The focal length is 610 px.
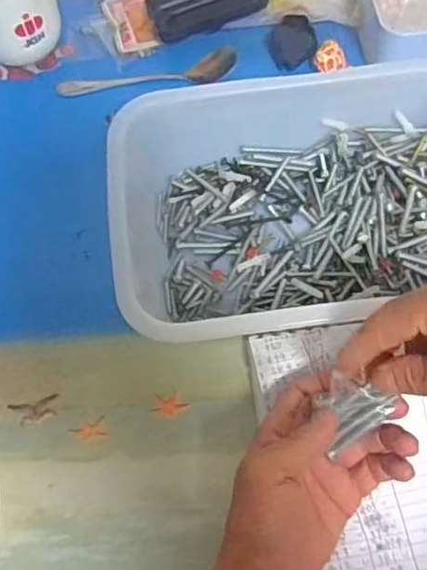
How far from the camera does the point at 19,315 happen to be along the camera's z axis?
18.59 inches

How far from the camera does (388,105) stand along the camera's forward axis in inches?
19.77

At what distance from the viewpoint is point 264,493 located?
33.8cm

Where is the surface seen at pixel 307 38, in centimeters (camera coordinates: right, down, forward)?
(8.5, -22.2, 56.7)

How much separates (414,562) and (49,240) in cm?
36.0

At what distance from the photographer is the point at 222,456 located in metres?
0.415

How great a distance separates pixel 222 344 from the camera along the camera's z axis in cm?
45.1

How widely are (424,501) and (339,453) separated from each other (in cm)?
6.8

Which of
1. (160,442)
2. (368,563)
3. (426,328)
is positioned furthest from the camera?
(160,442)

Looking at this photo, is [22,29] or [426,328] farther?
[22,29]

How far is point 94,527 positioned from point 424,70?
0.415 m

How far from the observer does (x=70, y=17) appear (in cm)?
61.2

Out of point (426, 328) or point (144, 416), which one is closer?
point (426, 328)

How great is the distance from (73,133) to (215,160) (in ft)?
0.431

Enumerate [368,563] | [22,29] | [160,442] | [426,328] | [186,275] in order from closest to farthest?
1. [426,328]
2. [368,563]
3. [160,442]
4. [186,275]
5. [22,29]

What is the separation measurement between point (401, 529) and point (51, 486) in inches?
9.27

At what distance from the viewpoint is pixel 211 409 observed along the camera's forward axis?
43.1cm

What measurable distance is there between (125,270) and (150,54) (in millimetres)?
274

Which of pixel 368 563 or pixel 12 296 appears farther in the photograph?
pixel 12 296

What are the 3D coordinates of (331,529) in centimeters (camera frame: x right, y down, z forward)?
(7.3, 15.1, 36.8)

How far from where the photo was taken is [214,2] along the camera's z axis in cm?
60.1

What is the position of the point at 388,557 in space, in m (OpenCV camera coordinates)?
(0.111, 0.173, 0.377)

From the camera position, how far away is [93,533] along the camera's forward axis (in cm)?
39.4
